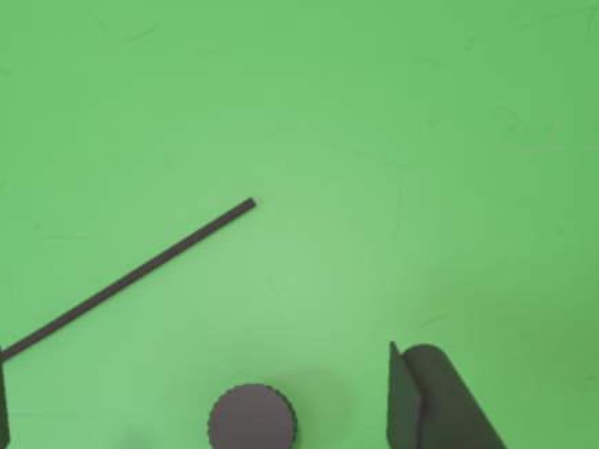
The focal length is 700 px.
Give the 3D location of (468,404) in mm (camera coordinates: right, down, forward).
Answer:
(25, 27, 107)

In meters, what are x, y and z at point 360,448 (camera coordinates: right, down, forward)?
(0.018, 0.067, 0.212)

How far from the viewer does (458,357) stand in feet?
0.71

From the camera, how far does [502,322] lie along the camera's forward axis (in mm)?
218

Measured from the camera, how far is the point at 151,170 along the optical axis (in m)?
0.23

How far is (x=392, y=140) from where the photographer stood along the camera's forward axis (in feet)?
0.77

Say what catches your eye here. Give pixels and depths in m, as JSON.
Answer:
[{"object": "cap", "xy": [252, 428], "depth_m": 0.196}]

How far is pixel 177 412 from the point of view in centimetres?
21.6

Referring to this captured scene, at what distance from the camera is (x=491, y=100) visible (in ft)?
0.77

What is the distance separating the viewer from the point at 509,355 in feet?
0.71

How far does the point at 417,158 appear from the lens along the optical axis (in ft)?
0.76
